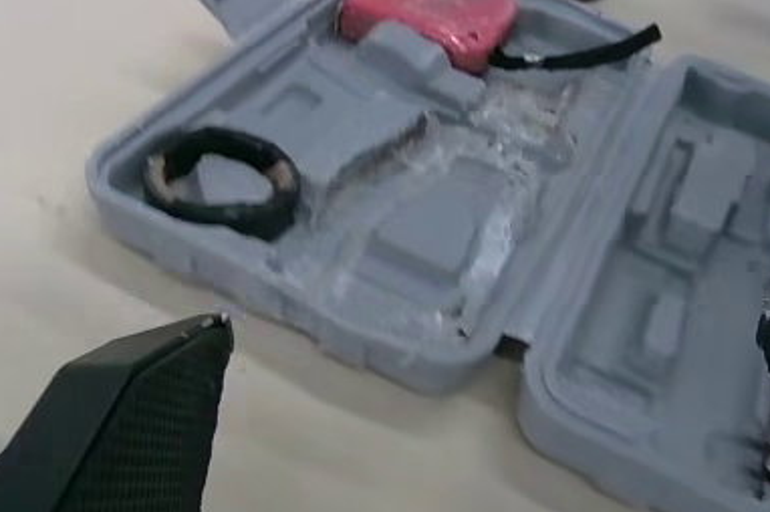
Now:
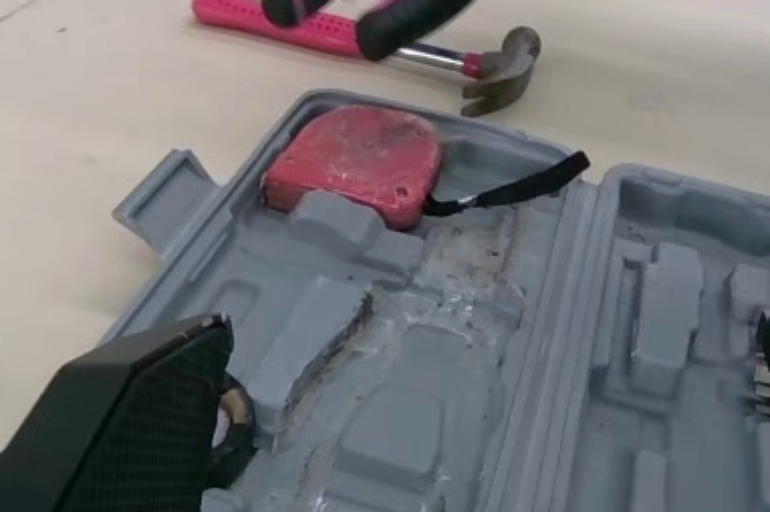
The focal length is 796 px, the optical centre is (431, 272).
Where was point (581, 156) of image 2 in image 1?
[654, 29]
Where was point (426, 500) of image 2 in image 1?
[447, 296]
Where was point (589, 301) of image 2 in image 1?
[637, 159]
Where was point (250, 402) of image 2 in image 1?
[298, 175]
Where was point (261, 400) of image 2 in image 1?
[307, 176]
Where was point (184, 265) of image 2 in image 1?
[254, 56]
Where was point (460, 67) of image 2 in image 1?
out of view
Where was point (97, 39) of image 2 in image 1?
out of view
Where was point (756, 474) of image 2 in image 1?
out of view
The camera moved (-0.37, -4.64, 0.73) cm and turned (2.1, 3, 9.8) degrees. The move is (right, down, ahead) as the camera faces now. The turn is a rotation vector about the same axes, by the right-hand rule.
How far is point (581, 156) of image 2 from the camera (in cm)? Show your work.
Match in image 1: (654, 29)
Lens distortion: small
With the camera's turn undone = (654, 29) rotated by (-2.1, -3, -9.8) degrees = (567, 33)
Shift in y = 33 - 156 = -123 px
Pixels from centre = 33 - 272 = -239 px
Depth = (focal length · move down - pixels from centre · move ahead) / shift = (796 · (-4.64) - (-239) · 0.73) / (-123) = (-3693.44 - (-174.47)) / (-123) = -3518.97 / (-123) = 28.6 cm
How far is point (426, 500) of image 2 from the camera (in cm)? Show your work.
Match in image 1: (447, 296)
Lens distortion: small
With the camera's turn undone = (447, 296) rotated by (-2.1, -3, -9.8) degrees = (412, 326)
Shift in y = 326 - 500 = -174 px
Pixels from centre = 326 - 272 = 54 px
Depth = (focal length · move down - pixels from centre · move ahead) / shift = (796 · (-4.64) - 54 · 0.73) / (-174) = (-3693.44 - 39.42) / (-174) = -3732.86 / (-174) = 21.5 cm
